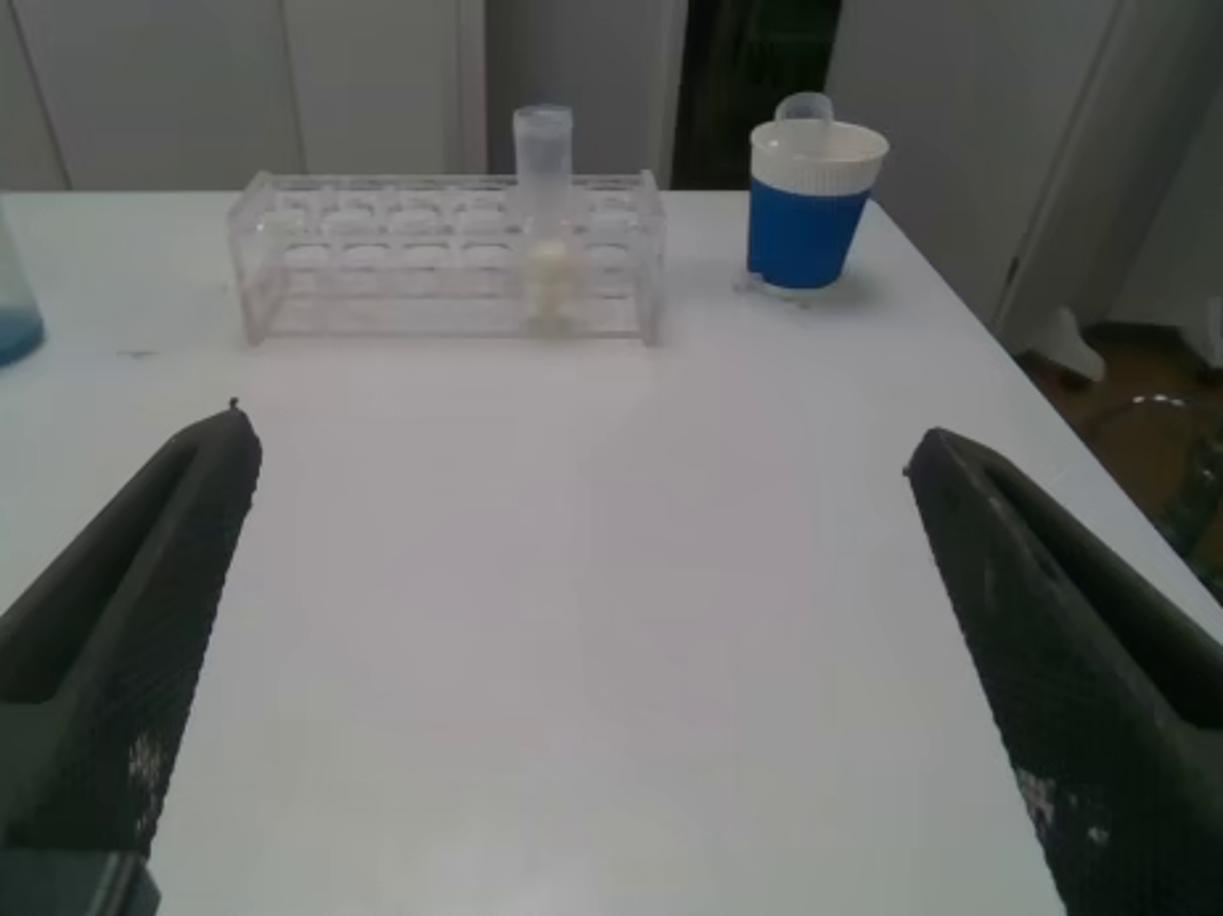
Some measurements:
The width of the cup at x=816, y=162 is 6.6 centimetres.
In this image, the depth of the cup at x=816, y=162 is roughly 47.9 centimetres.
